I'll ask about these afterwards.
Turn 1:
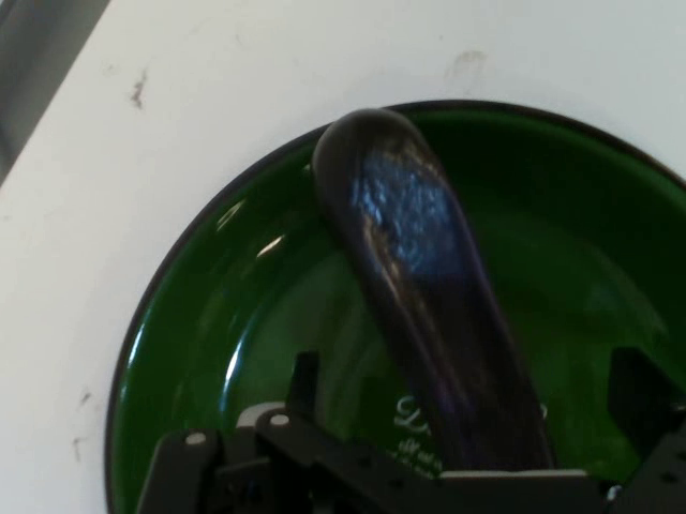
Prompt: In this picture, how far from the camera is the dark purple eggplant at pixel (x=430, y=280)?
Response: around 18.9 centimeters

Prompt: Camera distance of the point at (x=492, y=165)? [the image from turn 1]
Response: around 24.3 centimeters

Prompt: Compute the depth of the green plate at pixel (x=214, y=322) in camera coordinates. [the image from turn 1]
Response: around 25.4 centimeters

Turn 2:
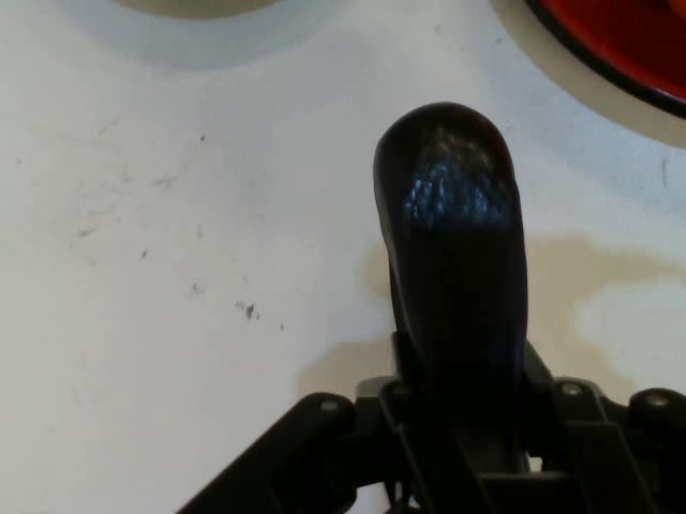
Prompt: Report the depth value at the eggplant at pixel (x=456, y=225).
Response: around 14.8 centimeters

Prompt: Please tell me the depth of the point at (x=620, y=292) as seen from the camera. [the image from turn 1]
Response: around 23.4 centimeters

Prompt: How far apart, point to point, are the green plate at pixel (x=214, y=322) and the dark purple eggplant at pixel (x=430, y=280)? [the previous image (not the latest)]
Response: around 10.2 centimeters

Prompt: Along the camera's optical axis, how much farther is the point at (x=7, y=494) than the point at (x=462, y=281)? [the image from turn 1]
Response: around 7.3 centimeters

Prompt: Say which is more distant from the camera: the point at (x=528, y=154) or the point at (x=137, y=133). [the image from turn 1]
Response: the point at (x=137, y=133)

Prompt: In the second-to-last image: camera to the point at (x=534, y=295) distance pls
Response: around 24.0 centimeters

